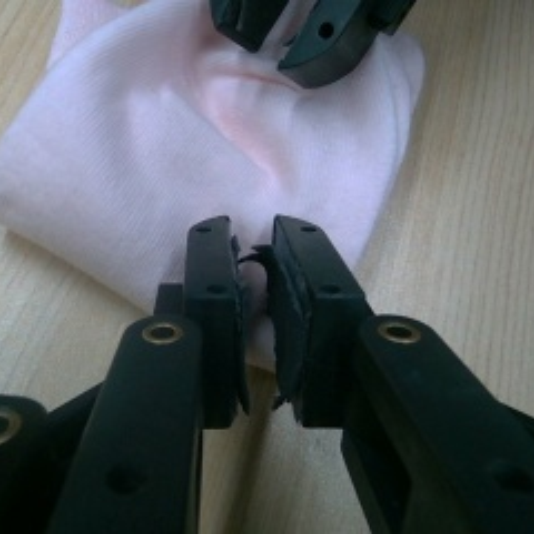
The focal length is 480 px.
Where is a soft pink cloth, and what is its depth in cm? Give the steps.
Position in the image: (165, 136)
Edges: (43, 79), (376, 212)
Apparent size = sqrt((376 - 43)^2 + (212 - 79)^2) = 359 px
Physical size ≈ 7.4 cm
Distance = focal length * physical size / apparent size = 480 * 7.4 / 359 = 9.9 cm
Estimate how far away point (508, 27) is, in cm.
15.4
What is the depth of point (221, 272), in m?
0.082
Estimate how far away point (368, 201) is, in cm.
10.5
